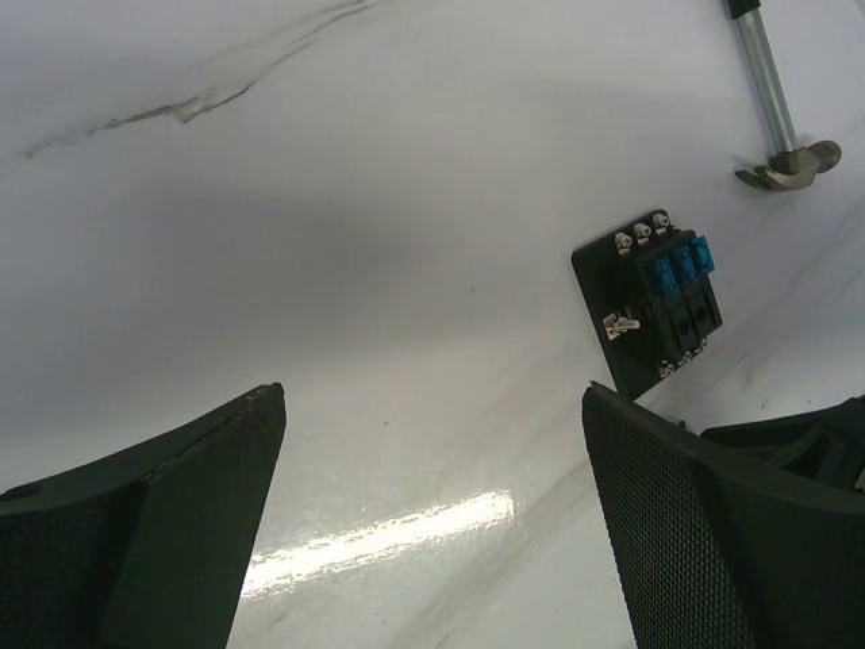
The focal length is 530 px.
How far is the blue fuse at (698, 244) in front of your fingers, counting only the gripper's forward direction? [mm] 122
How far across, left or right, is the blue fuse at (698, 244) from the jaws? [mm] Use signs: + is right. 141
